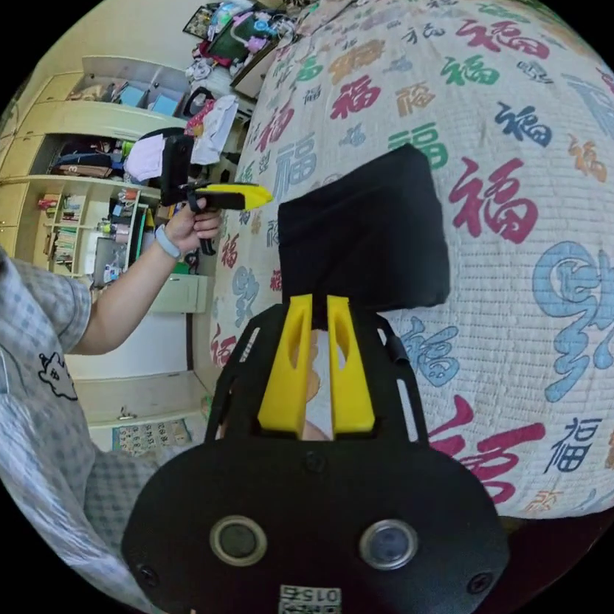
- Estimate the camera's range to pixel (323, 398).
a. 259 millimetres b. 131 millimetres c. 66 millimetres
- a
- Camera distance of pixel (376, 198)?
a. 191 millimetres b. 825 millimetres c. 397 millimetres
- a
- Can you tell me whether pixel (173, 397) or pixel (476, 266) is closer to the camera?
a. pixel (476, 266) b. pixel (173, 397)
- a
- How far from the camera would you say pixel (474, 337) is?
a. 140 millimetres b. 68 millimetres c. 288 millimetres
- a
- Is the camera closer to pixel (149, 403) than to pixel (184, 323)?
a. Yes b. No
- a
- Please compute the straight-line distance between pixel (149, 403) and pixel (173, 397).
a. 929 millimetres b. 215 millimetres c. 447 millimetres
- b
